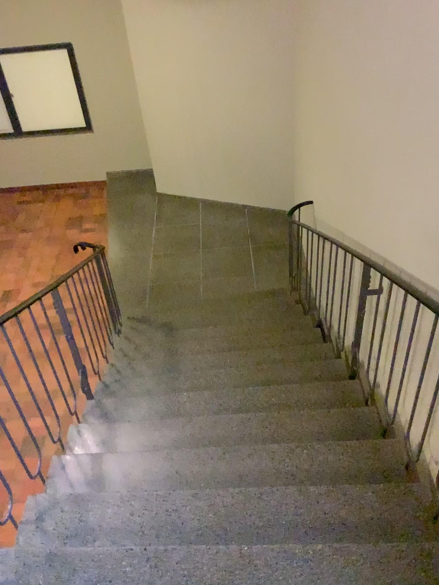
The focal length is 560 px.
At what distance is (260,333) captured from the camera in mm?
4387

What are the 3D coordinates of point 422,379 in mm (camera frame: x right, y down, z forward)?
(830, 354, 2308)

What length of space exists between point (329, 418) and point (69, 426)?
1.36 metres

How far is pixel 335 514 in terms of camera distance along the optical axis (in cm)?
220

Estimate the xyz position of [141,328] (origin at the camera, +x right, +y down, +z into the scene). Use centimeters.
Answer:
(-66, 31, 479)

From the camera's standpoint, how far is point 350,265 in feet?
11.6

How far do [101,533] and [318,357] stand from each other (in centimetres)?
203

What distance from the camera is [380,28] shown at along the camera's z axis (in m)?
2.65

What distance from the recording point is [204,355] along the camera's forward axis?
13.3ft

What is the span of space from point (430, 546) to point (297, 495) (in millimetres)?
551

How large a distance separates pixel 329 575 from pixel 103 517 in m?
0.90

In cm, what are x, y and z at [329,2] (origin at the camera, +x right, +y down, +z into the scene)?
(76, -200, 382)

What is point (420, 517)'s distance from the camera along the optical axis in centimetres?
209

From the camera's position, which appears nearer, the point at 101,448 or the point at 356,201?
the point at 101,448

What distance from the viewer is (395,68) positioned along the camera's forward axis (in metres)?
2.46

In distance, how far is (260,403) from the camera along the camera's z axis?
125 inches

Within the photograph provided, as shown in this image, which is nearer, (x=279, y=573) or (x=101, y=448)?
(x=279, y=573)

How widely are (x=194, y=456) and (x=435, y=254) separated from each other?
141 centimetres

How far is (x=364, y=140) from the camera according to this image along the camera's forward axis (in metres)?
3.16

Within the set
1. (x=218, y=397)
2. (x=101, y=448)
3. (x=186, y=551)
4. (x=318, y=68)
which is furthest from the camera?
(x=318, y=68)

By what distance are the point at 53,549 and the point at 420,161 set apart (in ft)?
6.70

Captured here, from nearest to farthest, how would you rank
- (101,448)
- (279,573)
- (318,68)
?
(279,573) < (101,448) < (318,68)

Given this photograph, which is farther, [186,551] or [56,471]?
[56,471]
